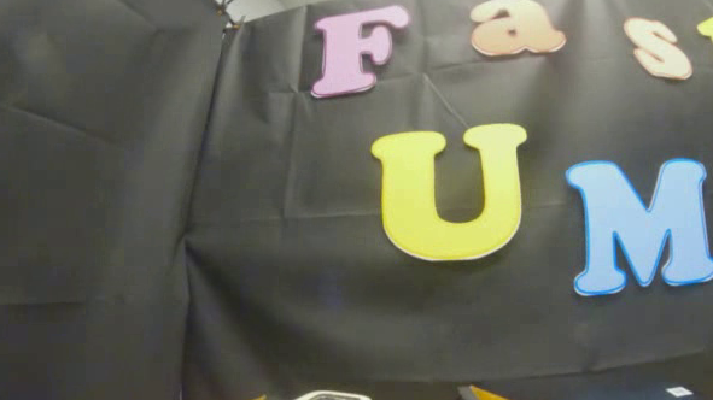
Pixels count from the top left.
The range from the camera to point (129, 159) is 85.9cm.
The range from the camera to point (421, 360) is 75.4cm.
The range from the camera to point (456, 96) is 95.3cm.
